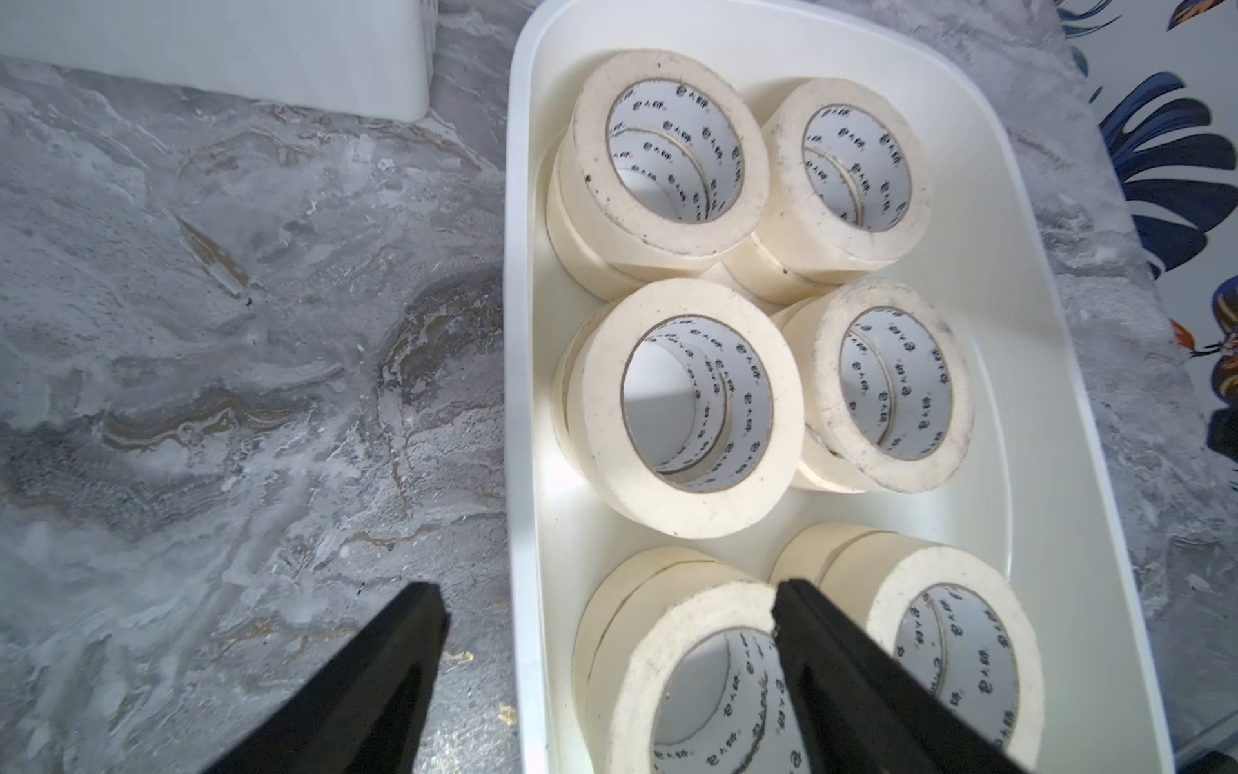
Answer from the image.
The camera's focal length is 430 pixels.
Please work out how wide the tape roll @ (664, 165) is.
111 mm
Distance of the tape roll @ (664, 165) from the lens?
283 mm
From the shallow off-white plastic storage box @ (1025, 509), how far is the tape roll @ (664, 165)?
313 mm
